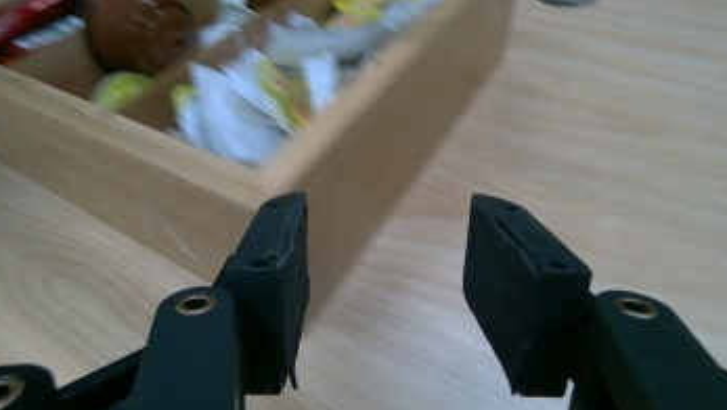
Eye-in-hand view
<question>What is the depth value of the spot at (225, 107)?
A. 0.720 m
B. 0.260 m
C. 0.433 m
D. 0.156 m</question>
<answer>D</answer>
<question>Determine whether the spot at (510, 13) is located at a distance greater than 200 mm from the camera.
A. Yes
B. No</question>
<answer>A</answer>
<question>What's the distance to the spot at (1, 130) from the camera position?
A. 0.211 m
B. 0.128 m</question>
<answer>A</answer>
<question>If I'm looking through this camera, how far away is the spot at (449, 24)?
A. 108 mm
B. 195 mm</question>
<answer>B</answer>
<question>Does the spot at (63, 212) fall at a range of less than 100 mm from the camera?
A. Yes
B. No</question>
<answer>B</answer>
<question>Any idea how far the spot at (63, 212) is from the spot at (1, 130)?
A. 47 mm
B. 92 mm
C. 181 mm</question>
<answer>A</answer>
